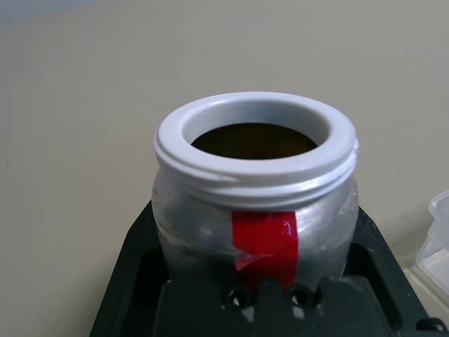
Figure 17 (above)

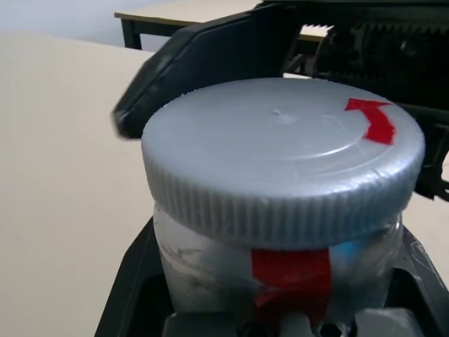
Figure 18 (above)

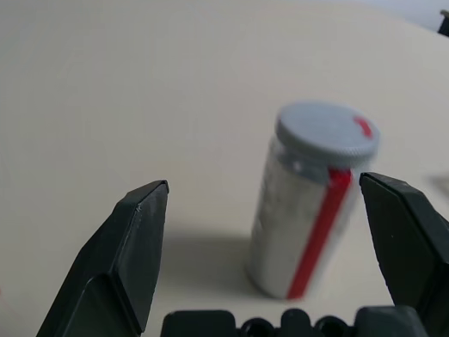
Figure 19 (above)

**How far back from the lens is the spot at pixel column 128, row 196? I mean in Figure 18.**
32 centimetres

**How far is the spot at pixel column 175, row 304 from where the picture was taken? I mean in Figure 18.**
8 centimetres

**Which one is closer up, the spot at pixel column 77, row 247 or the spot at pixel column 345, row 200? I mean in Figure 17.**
the spot at pixel column 345, row 200

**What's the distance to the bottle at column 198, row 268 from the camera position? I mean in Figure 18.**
7 centimetres

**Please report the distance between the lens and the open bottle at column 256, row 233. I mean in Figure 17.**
7 centimetres

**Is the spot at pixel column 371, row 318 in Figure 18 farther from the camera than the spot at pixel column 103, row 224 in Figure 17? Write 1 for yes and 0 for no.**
0

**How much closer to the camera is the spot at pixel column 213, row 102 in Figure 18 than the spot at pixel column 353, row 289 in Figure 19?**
13 centimetres

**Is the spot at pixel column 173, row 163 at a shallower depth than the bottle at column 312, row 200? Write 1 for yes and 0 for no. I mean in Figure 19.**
0

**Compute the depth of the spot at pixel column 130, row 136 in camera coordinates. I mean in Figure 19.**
32 centimetres

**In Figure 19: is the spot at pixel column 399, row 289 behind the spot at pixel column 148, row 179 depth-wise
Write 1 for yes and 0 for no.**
0

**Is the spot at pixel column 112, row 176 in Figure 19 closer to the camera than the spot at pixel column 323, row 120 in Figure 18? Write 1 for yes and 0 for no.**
0

